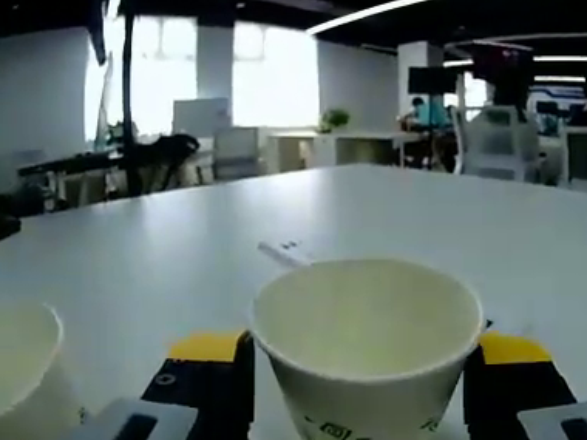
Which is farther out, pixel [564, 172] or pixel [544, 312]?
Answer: pixel [564, 172]
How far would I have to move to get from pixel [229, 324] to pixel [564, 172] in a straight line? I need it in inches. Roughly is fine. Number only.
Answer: 73
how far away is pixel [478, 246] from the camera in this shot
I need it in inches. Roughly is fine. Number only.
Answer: 13
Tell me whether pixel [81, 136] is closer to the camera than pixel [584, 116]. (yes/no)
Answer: No.
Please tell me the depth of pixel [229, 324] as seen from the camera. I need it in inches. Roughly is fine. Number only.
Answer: 9
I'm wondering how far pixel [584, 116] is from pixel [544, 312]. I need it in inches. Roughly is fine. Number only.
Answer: 72
